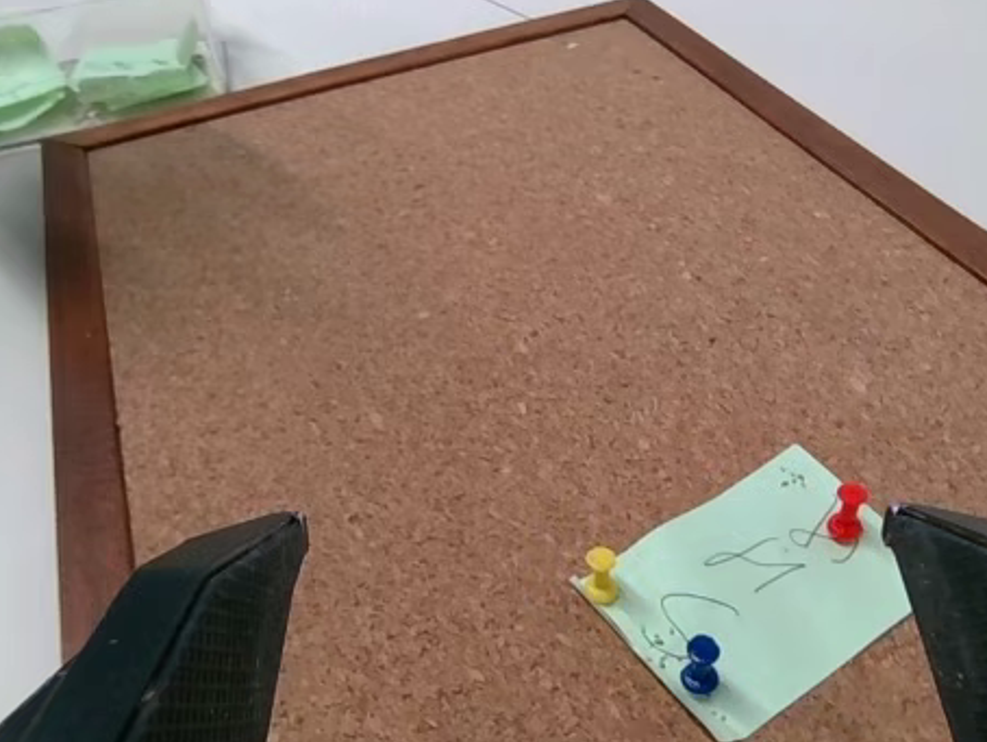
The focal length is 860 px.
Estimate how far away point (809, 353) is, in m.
0.245
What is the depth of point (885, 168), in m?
0.305
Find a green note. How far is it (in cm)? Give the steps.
Pixel: (764, 590)
Edges: (696, 507), (826, 679)
Apparent span = sqrt((826 - 696)**2 + (679 - 507)**2) = 216 px
Real span ~ 5.0 cm
Depth = focal length * real span / apparent span = 860 * 5.0 / 216 = 19.9 cm
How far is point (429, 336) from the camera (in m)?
0.261
